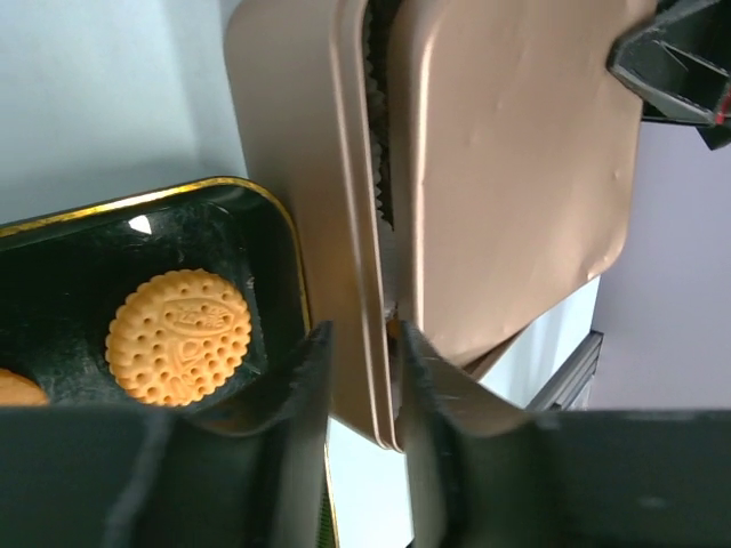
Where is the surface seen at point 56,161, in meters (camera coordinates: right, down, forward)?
(-0.087, -0.032, 0.123)

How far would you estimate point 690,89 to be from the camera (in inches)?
9.78

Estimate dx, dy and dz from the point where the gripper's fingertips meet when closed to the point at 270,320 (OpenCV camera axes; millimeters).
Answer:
(-39, 0, 36)

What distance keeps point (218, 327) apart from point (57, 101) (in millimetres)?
82

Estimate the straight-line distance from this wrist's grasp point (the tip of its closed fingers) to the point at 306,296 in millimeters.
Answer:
38

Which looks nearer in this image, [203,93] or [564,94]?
[203,93]

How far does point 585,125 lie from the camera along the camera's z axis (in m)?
0.220

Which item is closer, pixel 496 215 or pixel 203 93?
pixel 203 93

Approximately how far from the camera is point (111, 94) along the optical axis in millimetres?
129

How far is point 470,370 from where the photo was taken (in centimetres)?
21.7

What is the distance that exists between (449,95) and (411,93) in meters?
0.016

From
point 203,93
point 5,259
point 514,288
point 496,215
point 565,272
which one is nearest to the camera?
point 5,259

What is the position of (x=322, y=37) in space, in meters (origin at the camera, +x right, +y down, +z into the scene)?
(-0.013, -0.065, 0.119)

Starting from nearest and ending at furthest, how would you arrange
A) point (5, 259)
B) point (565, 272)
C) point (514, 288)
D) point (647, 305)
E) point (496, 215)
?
point (5, 259) → point (496, 215) → point (514, 288) → point (565, 272) → point (647, 305)

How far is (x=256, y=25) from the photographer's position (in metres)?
0.136

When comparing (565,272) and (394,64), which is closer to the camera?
(394,64)

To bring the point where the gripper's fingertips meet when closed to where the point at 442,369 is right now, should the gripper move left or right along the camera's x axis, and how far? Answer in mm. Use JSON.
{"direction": "right", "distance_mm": 18}

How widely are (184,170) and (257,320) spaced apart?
6.6 cm

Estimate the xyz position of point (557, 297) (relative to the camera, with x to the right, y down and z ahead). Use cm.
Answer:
(11.3, 1.2, 26.6)

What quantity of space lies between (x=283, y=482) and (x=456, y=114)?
4.90 inches

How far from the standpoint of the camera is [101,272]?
13.6 centimetres

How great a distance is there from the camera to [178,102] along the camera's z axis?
144 millimetres

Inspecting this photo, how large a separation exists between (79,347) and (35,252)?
32mm

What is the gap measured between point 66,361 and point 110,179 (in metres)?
0.057

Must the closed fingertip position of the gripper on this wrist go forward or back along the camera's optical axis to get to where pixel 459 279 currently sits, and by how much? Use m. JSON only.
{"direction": "forward", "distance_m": 0.036}

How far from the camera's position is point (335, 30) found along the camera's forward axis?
118 millimetres

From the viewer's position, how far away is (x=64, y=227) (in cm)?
12.5
